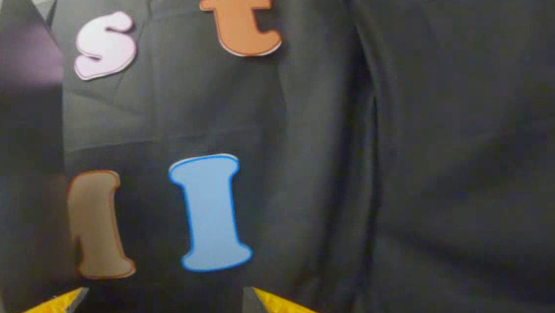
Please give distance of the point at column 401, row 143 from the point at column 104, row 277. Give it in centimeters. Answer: 81.2
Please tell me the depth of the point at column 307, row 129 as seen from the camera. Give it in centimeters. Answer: 78.1
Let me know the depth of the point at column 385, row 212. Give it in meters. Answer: 0.769
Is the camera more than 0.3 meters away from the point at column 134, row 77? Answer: Yes.
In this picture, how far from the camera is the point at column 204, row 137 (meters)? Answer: 0.748
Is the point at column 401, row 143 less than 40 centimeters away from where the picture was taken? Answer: No.
